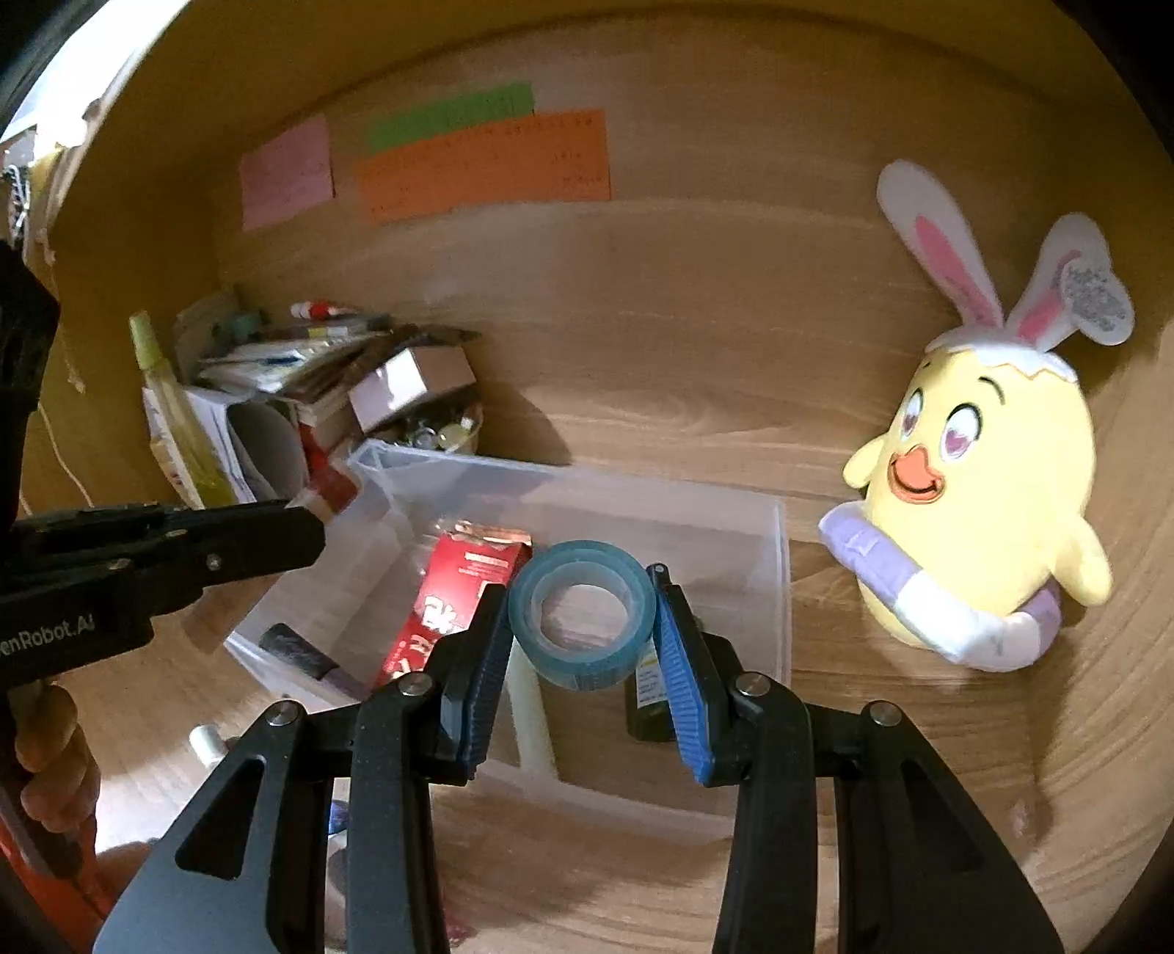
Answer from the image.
I need to know which is nearer the camera, the red box or the blue tape roll.
Answer:
the blue tape roll
Could you tell me the width of the blue tape roll?
Answer:
0.037 metres
Estimate how far from the lens the yellow-green bottle is.
Answer:
0.276 metres
